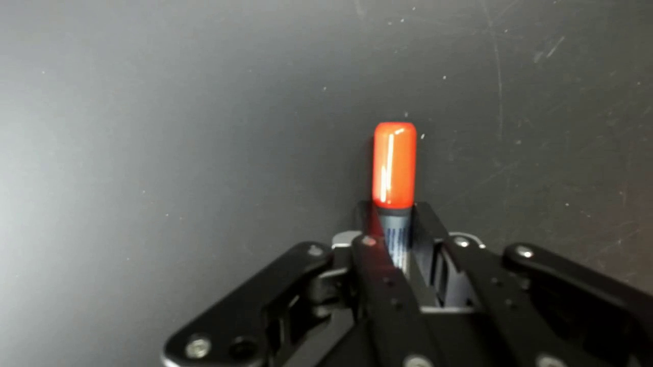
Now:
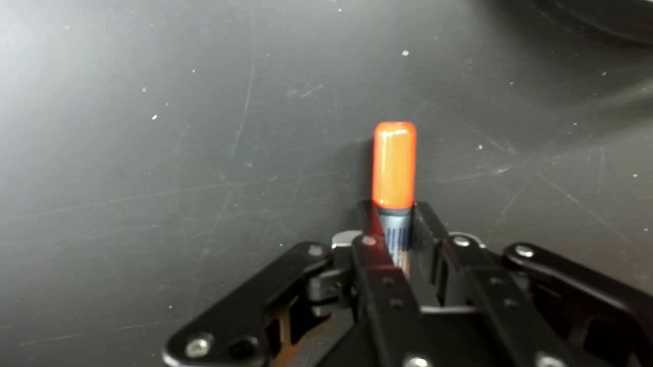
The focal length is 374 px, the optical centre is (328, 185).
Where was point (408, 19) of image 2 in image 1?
out of view
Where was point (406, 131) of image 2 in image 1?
moved
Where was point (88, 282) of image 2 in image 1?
hidden
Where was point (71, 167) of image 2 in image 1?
hidden
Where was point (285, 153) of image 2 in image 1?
[547, 117]
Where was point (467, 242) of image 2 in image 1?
on the gripper
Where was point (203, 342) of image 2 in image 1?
on the gripper
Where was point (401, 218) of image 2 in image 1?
moved
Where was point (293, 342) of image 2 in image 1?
on the gripper
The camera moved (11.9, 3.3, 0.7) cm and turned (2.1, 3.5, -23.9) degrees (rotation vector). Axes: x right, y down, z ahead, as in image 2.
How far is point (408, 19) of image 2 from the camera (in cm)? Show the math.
Match in image 1: out of view, so can't triangulate
Estimated depth: about 17.5 cm
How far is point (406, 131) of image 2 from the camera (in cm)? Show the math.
Match in image 1: it moved, so can't triangulate
Estimated depth: about 16.0 cm
